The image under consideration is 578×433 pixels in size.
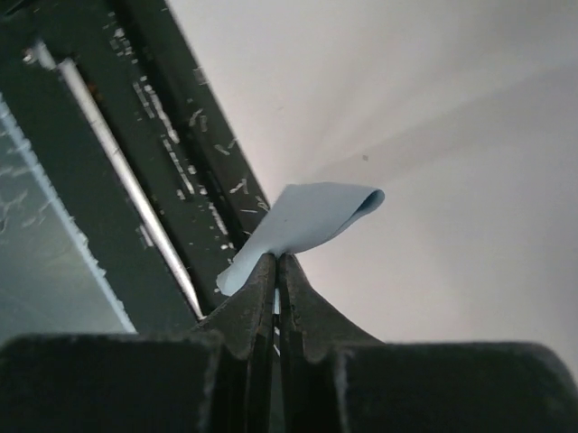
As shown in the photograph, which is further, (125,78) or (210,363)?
(125,78)

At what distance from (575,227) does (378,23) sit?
0.191 metres

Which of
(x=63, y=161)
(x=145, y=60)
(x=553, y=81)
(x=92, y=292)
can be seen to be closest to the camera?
(x=553, y=81)

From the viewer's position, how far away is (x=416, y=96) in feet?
0.855

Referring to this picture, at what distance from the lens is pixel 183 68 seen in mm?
281

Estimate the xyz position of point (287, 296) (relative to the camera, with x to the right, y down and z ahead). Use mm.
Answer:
(0, 20, 100)

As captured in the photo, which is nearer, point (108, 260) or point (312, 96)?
point (312, 96)

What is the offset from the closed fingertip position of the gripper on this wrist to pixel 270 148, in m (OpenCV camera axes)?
(-0.009, -0.067, 0.135)

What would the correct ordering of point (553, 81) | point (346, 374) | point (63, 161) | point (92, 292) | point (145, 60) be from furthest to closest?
1. point (92, 292)
2. point (63, 161)
3. point (145, 60)
4. point (553, 81)
5. point (346, 374)

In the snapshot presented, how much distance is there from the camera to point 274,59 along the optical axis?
269 mm

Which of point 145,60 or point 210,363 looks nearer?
point 210,363

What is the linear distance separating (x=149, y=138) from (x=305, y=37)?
13.7cm

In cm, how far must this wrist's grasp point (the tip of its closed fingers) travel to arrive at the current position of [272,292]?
4.5

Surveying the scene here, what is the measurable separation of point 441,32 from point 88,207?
292 mm

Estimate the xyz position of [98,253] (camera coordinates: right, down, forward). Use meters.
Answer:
(-0.160, 0.031, 0.323)

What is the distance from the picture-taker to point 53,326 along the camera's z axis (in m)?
0.350

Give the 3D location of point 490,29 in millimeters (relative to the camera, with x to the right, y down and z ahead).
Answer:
(127, -118, 244)

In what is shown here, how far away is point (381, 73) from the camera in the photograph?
26.0 centimetres

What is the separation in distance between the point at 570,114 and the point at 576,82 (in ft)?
0.063

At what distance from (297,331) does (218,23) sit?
253 mm

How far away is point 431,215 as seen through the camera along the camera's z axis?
277 mm

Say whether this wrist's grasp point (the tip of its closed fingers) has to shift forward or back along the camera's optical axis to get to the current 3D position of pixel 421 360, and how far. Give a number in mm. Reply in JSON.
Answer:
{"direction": "back", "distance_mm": 117}

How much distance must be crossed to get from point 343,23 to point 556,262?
220 mm

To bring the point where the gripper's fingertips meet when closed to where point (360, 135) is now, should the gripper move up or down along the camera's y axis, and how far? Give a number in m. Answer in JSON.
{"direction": "up", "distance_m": 0.074}

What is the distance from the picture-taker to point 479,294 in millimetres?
286

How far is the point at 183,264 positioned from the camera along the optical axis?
31.6 cm

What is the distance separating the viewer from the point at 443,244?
28.1 cm
